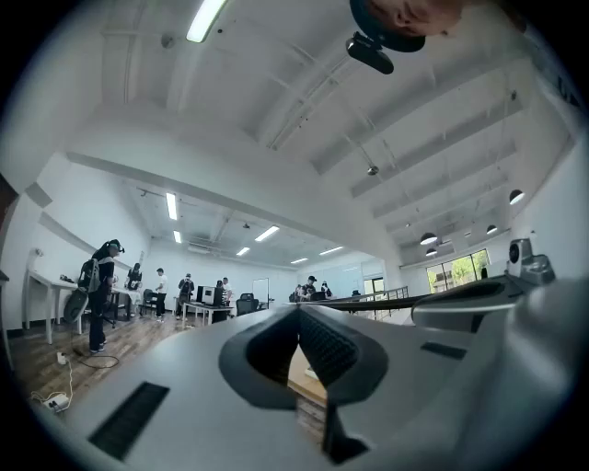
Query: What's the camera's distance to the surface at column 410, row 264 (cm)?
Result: approx. 494.2 cm
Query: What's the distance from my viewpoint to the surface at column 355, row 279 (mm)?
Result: approx. 5076 mm
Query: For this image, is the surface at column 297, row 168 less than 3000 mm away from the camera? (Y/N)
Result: Y
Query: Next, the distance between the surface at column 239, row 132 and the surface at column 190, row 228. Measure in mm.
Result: approx. 4503 mm
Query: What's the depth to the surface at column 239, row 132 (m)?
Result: approx. 1.859 m
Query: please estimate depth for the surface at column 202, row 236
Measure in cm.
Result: approx. 536.9 cm
